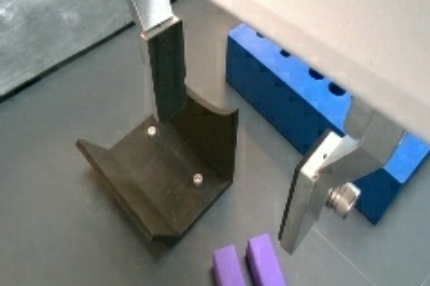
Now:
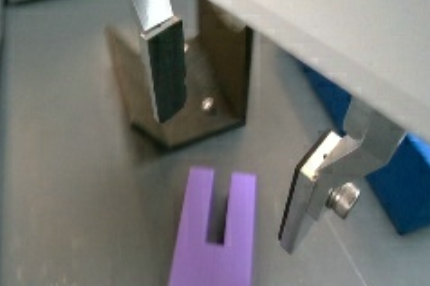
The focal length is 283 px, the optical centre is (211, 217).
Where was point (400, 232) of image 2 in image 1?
[374, 223]
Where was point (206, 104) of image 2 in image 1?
[196, 180]
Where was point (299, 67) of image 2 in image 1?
[253, 108]
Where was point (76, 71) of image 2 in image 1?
[47, 193]
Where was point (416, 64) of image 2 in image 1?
on the gripper
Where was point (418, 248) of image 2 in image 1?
[388, 230]
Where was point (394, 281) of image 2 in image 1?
[383, 264]
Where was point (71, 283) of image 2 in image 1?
out of view
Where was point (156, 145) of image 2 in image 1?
[164, 238]
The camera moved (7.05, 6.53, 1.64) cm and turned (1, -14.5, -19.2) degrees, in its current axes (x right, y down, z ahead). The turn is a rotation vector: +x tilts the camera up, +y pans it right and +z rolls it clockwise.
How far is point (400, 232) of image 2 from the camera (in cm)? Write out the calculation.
Same point in image 1: (374, 223)
Lens distortion: small
Corrected for the turn = (374, 223) rotated by (-1, 14.5, 19.2) degrees = (472, 308)
Parallax in y = 308 − 232 = 76 px
Pixels from centre = 308 − 217 = 91 px
Depth = (focal length × move down − pixels from centre × move ahead) / parallax = (283 × 6.53 − 91 × 1.64) / 76 = (1847.99 − 149.24) / 76 = 1698.75 / 76 = 22.4 cm
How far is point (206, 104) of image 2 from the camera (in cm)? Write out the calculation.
Same point in image 1: (196, 180)
Lens distortion: small, but non-square pixels can throw off triangulation
Depth by eye ≈ 26.5 cm
